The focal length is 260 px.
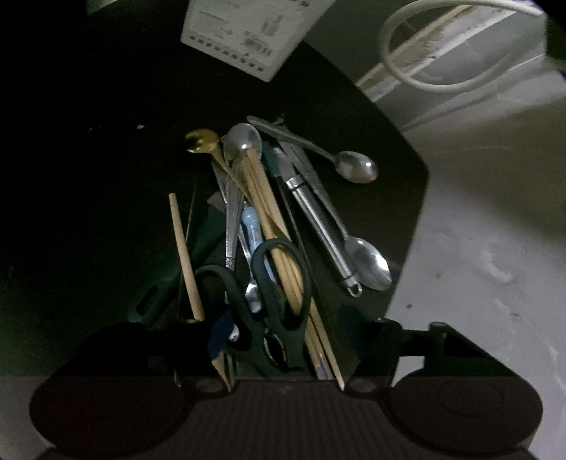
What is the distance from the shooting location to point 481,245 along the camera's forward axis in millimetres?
210

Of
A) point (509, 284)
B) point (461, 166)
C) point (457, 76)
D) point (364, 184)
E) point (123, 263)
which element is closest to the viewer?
point (123, 263)

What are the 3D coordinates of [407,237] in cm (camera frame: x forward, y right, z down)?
(26.1, 13.0, -0.8)

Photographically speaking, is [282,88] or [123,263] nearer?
[123,263]

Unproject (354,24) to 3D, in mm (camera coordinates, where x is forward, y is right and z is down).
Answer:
(608, 222, -715)

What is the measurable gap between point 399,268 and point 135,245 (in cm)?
23.4

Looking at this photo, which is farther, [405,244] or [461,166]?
[461,166]

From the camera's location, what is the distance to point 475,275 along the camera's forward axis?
7.82 inches

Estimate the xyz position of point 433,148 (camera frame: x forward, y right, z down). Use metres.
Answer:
(0.383, 0.256, -0.169)

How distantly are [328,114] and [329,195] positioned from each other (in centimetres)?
8.5

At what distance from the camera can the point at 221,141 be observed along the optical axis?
172mm

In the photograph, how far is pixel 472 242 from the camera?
222mm

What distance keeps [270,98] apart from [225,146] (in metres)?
0.076

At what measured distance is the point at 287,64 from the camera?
0.217m

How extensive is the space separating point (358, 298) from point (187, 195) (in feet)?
0.518

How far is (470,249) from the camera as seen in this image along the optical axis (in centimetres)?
22.0

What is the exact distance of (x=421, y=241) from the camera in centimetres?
28.8

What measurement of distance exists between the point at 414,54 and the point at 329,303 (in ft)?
1.800

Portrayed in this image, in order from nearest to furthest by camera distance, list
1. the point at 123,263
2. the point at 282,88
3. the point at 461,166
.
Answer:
the point at 123,263
the point at 282,88
the point at 461,166

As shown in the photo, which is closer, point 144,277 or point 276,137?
point 144,277

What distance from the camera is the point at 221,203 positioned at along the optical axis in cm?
17.4

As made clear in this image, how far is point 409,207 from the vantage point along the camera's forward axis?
26.9 centimetres

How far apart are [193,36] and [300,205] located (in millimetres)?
178
